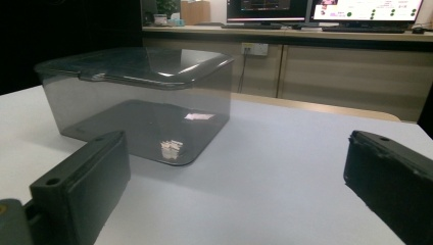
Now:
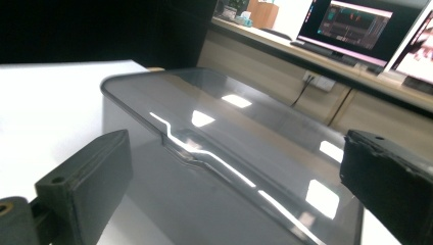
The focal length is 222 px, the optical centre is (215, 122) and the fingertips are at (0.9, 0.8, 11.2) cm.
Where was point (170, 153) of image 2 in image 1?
[86, 82]
